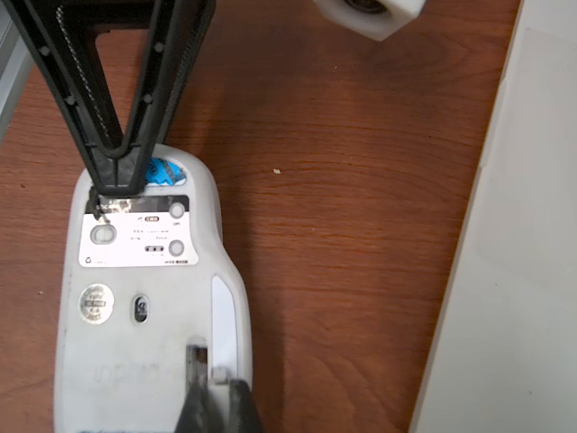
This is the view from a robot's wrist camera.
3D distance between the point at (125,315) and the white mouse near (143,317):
0.6 centimetres
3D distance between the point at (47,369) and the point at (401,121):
19.6 centimetres
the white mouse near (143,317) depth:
11.3 centimetres
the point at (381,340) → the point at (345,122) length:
9.9 centimetres
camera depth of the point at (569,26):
23.1 centimetres
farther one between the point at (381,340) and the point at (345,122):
The point at (345,122)
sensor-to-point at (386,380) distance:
15.1 centimetres
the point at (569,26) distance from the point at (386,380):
21.4 centimetres
